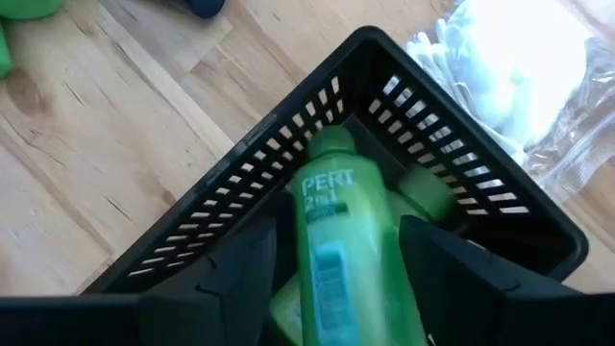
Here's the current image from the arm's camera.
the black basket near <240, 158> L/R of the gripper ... Left
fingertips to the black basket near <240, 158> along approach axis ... 0.4 inches
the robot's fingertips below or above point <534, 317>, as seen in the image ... Above
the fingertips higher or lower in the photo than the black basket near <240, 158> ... Lower
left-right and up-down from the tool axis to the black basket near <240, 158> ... 1.4 inches left, then 0.9 inches up
